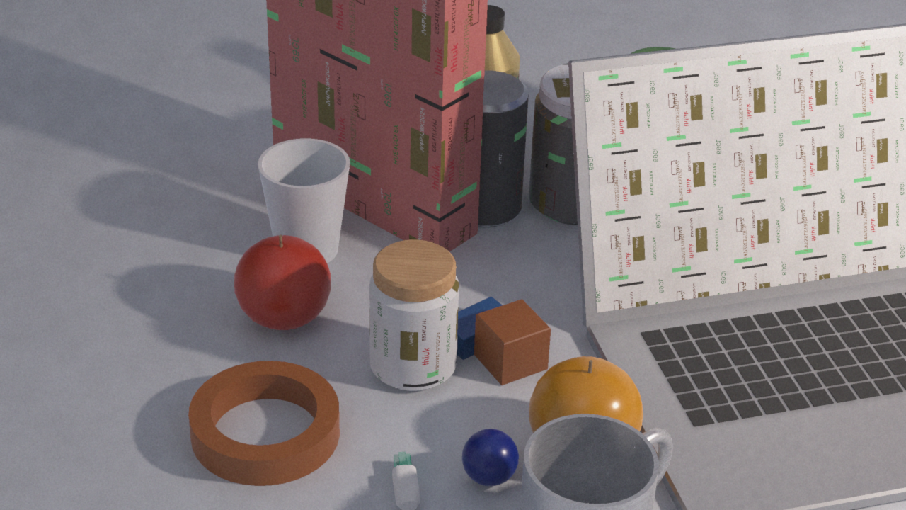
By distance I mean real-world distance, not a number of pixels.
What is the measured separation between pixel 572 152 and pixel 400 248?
0.224 m

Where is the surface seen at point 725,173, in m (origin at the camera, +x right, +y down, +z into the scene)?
(0.214, -0.064, 1.248)

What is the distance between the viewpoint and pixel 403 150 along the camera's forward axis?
4.268ft

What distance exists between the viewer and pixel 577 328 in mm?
1263

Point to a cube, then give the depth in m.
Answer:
[512,341], 1.183 m

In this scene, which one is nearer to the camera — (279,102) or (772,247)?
(772,247)

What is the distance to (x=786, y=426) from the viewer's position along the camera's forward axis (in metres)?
1.158

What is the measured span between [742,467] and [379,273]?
293 millimetres

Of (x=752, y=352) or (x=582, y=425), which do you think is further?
(x=752, y=352)

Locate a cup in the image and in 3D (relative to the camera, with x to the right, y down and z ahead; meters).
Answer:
(306, 203), at (-0.117, -0.041, 1.270)

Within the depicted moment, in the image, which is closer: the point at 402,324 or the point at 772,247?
the point at 402,324

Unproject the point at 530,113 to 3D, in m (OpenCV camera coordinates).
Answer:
(0.074, -0.136, 1.529)

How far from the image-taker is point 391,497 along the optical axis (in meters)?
1.106

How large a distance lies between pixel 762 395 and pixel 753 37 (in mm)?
590

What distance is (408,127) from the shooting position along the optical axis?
128.4 cm

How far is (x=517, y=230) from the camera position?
4.496 ft

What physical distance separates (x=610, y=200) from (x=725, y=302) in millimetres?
132

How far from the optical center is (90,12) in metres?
1.672

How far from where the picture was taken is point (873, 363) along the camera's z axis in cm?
121.8
